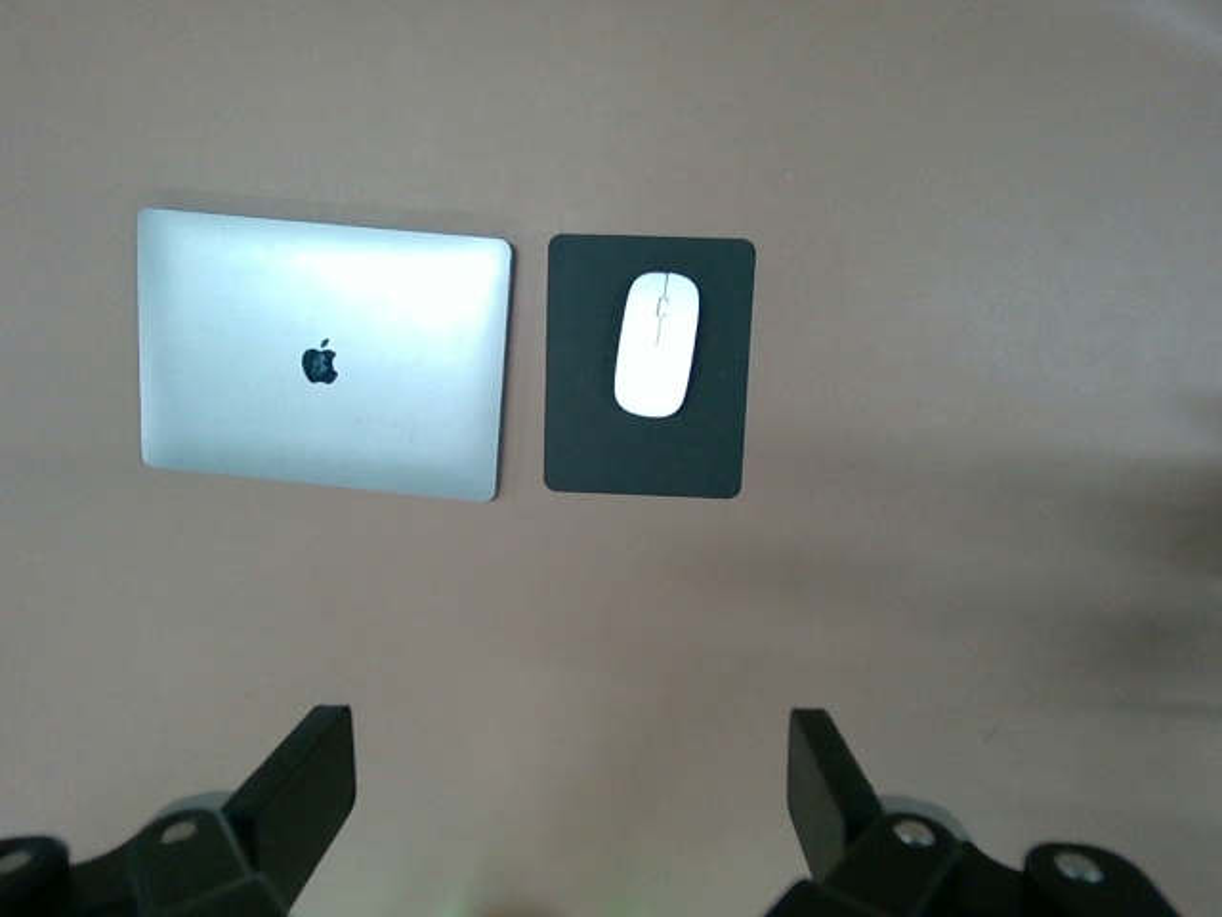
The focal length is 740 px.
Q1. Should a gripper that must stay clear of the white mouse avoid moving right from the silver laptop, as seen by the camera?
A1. yes

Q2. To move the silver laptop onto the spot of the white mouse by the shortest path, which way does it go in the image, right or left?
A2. right

